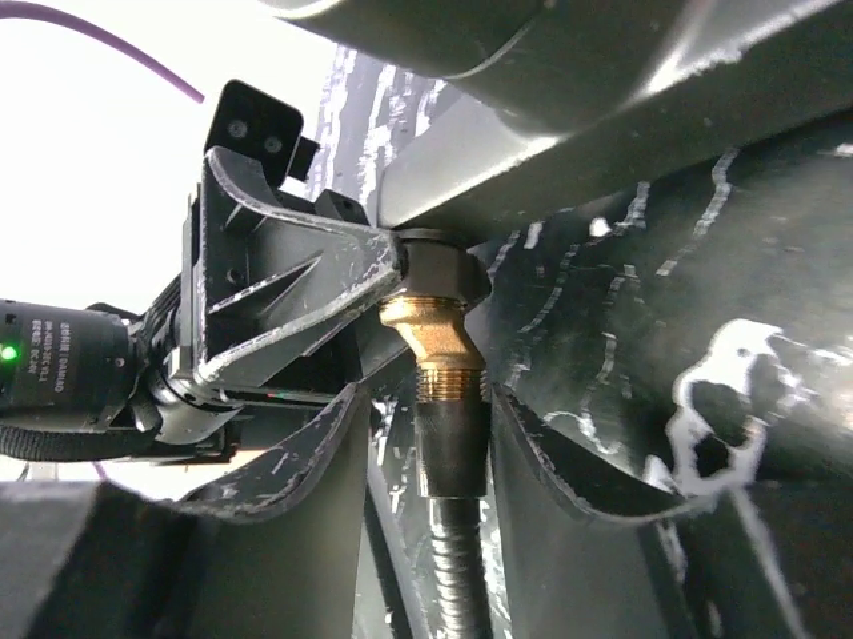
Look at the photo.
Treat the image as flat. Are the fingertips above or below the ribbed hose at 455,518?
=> In the image, the fingertips are above the ribbed hose at 455,518.
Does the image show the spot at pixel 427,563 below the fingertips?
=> Yes.
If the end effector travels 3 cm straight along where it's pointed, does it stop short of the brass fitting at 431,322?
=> no
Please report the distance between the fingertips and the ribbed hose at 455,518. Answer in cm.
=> The gap is 3.6 cm.
